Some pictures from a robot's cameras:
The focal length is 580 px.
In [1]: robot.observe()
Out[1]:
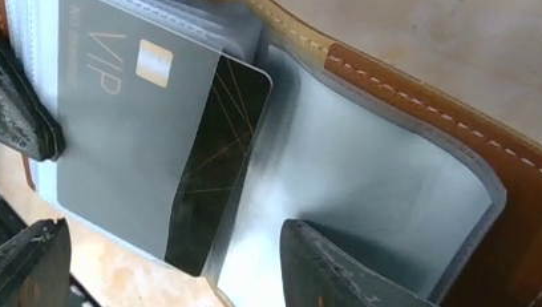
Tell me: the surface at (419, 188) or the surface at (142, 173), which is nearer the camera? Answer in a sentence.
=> Measured from the camera, the closer of the surface at (419, 188) and the surface at (142, 173) is the surface at (419, 188).
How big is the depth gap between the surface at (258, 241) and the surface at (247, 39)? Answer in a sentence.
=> How much farther the surface at (258, 241) is than the surface at (247, 39) from the camera: 2.8 cm.
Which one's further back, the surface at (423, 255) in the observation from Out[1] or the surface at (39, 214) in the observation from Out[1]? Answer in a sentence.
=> Of the surface at (423, 255) in the observation from Out[1] and the surface at (39, 214) in the observation from Out[1], the more distant from the viewpoint is the surface at (39, 214) in the observation from Out[1].
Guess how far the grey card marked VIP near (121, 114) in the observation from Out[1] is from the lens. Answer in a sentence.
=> The depth of the grey card marked VIP near (121, 114) in the observation from Out[1] is 14.6 cm.
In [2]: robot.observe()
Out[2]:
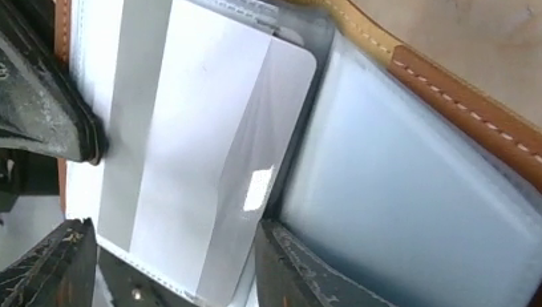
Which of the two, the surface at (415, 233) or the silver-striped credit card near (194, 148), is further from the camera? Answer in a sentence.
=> For the surface at (415, 233) versus the silver-striped credit card near (194, 148), the deeper object is the silver-striped credit card near (194, 148).
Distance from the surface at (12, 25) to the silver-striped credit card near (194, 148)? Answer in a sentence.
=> distance from the silver-striped credit card near (194, 148) to the surface at (12, 25) is roughly 6.5 cm
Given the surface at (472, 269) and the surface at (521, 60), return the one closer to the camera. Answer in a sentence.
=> Of the surface at (472, 269) and the surface at (521, 60), the shallower in depth is the surface at (472, 269).
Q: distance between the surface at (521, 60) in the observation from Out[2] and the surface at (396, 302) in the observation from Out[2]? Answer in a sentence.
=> The vector from the surface at (521, 60) in the observation from Out[2] to the surface at (396, 302) in the observation from Out[2] has a length of 10.4 cm.
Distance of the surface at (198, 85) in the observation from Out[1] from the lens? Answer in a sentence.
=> The surface at (198, 85) in the observation from Out[1] lies at roughly 13.2 cm from the camera.
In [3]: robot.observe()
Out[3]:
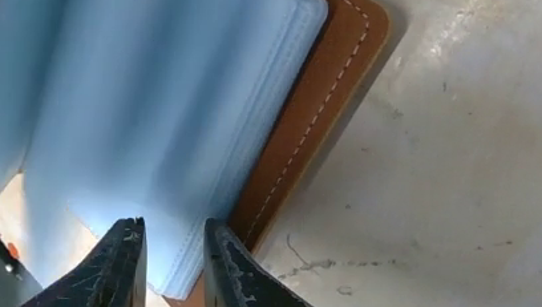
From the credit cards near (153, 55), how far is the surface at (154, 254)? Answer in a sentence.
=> The straight-line distance between the credit cards near (153, 55) and the surface at (154, 254) is 5.6 cm.
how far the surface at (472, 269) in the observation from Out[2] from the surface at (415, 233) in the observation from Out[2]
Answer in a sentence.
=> The surface at (472, 269) in the observation from Out[2] and the surface at (415, 233) in the observation from Out[2] sit about 1.2 cm from each other.
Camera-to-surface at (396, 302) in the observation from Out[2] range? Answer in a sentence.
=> Along the camera's viewing axis, the surface at (396, 302) in the observation from Out[2] is 12.2 cm out.
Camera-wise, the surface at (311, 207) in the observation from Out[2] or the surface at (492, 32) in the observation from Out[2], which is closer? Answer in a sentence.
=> Between the surface at (311, 207) in the observation from Out[2] and the surface at (492, 32) in the observation from Out[2], the one more in the foreground is the surface at (311, 207) in the observation from Out[2].
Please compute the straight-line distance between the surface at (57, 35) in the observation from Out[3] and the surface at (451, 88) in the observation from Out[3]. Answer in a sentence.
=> The actual distance between the surface at (57, 35) in the observation from Out[3] and the surface at (451, 88) in the observation from Out[3] is close to 9.5 cm.
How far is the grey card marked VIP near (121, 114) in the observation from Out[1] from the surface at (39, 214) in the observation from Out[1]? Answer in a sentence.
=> The straight-line distance between the grey card marked VIP near (121, 114) in the observation from Out[1] and the surface at (39, 214) in the observation from Out[1] is 30.4 cm.
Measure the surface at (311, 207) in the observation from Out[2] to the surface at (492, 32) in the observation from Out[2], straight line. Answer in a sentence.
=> Measured in 3D, the distance from the surface at (311, 207) in the observation from Out[2] to the surface at (492, 32) in the observation from Out[2] is 10.2 cm.
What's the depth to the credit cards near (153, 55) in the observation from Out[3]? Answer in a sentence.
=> The camera sees the credit cards near (153, 55) in the observation from Out[3] at a depth of 13.9 cm.
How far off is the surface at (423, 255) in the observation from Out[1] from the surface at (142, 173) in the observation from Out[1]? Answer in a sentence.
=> The 3D distance between the surface at (142, 173) in the observation from Out[1] and the surface at (423, 255) in the observation from Out[1] comes to 7.5 cm.
